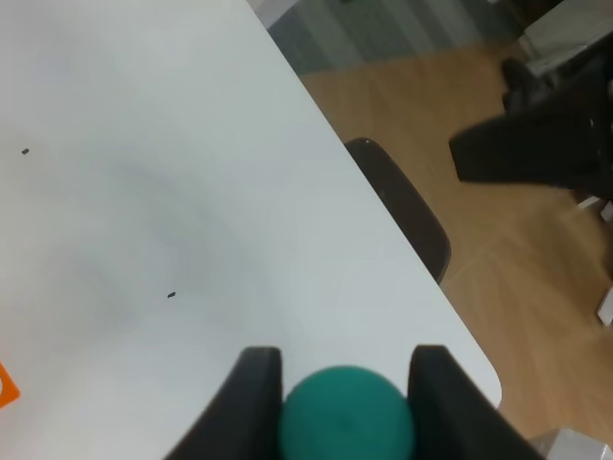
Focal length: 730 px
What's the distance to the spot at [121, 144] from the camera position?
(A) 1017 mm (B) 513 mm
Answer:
(B) 513 mm
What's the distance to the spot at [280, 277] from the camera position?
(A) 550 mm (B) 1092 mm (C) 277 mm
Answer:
(A) 550 mm
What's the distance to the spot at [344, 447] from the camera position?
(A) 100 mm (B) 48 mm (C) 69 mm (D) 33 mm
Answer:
(A) 100 mm
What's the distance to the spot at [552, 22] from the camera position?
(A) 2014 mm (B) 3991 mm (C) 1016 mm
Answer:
(B) 3991 mm
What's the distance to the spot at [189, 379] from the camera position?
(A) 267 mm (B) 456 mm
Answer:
(B) 456 mm
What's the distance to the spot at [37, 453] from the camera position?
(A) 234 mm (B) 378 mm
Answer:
(B) 378 mm
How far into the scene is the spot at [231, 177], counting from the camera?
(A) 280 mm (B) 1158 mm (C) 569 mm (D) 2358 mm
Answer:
(C) 569 mm
